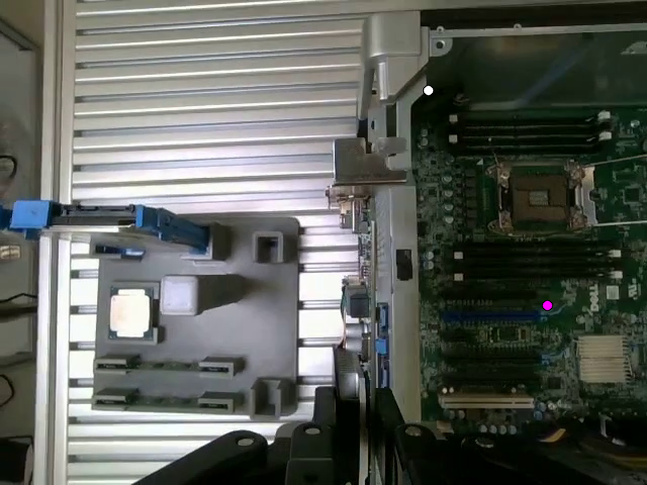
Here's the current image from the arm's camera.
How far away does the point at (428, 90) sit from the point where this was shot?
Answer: 36.3 centimetres.
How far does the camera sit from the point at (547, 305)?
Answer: 39.0 centimetres.
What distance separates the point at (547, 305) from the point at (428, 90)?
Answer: 23.9 centimetres.
